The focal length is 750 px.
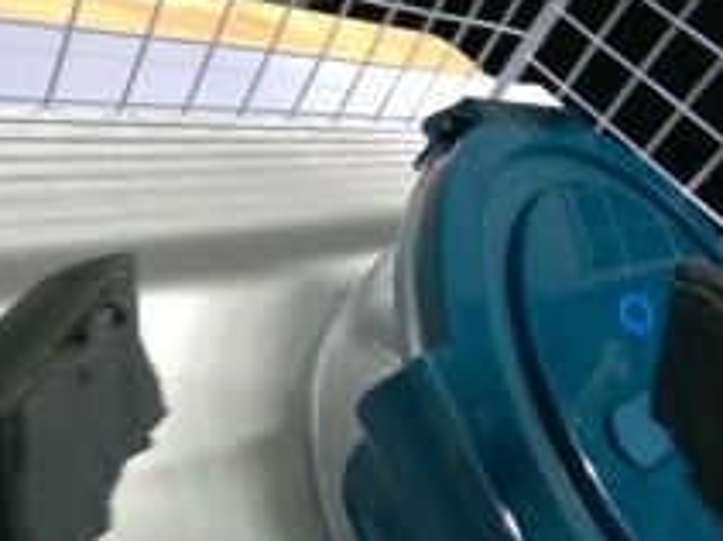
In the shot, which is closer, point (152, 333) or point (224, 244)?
point (152, 333)

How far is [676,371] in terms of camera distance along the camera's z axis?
95 mm

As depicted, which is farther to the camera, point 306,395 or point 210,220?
point 210,220

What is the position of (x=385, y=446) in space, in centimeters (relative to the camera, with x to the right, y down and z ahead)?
(0.4, 2.7, 11.5)

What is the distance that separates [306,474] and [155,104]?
15.2 centimetres

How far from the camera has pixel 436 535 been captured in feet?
0.344

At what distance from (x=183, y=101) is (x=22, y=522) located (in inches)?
9.13

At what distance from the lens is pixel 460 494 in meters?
0.103

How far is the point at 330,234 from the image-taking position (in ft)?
0.837

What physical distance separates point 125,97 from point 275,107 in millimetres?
76

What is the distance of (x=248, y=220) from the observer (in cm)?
23.8

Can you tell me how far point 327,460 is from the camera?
183 mm

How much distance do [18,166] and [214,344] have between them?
2.97 inches

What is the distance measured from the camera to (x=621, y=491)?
121 millimetres

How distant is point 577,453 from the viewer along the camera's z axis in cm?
12.2

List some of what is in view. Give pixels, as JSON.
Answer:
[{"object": "container", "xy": [563, 296]}]

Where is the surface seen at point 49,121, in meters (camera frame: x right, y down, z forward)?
(-0.096, -0.046, 0.225)

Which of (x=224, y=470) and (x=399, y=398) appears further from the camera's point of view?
(x=224, y=470)
